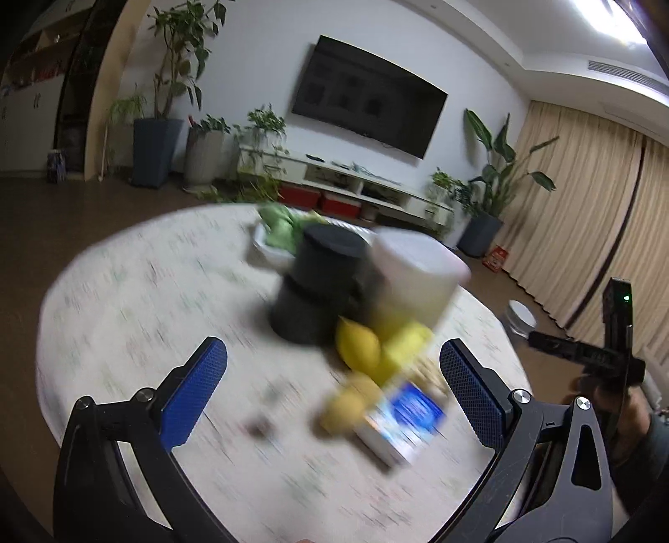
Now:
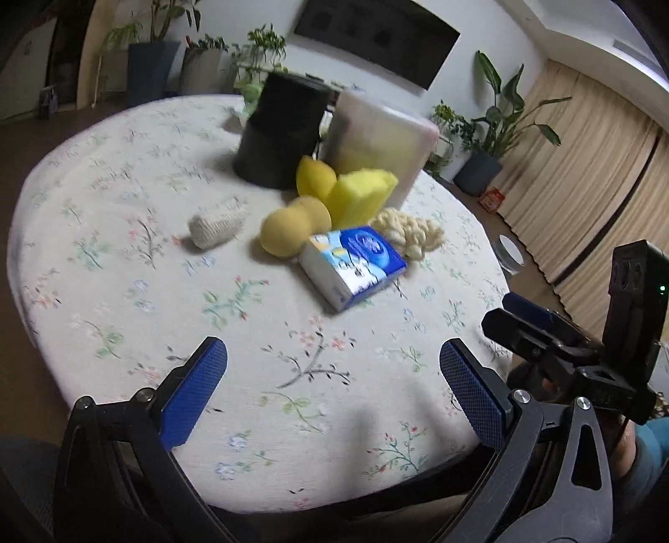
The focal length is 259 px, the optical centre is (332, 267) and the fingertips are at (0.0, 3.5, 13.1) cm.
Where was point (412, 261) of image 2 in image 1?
[448, 403]
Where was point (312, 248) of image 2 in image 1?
[368, 427]
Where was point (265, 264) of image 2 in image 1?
[328, 440]
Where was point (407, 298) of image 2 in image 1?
[446, 438]
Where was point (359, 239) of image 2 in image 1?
[406, 406]
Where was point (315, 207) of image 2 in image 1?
[368, 388]
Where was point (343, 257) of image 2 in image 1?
[395, 430]
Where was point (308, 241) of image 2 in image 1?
[363, 419]
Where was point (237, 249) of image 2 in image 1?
[301, 430]
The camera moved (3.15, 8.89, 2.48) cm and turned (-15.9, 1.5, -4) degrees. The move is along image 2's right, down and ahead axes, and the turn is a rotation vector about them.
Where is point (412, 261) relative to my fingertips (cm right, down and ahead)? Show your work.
Match in image 1: (448, 403)
Lens distortion: too large to triangulate
Depth by eye ≈ 26.2 cm
Right of the camera ≈ 8.4 cm
Down from the camera ≈ -0.6 cm
Offset = (right, down, depth) − fingertips = (8.4, -0.6, 26.2) − (0.0, 3.5, 13.1) = (8.4, -4.1, 13.1) cm
Is that point where the fingertips would close? no
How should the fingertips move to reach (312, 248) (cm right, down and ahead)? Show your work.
Match in image 1: (368, 427)
Lens distortion: too large to triangulate
Depth by eye ≈ 17.7 cm
Right of the camera = (x − centre x) × depth ÷ focal length = (312 − 332) × 17.7 ÷ 259 = -1.4 cm
Down from the camera = (y − centre y) × depth ÷ focal length = (248 − 267) × 17.7 ÷ 259 = -1.3 cm
Offset = (right, down, depth) − fingertips = (-1.4, -1.3, 17.7) − (0.0, 3.5, 13.1) = (-1.4, -4.8, 4.6) cm
Is that point where the fingertips would close? no
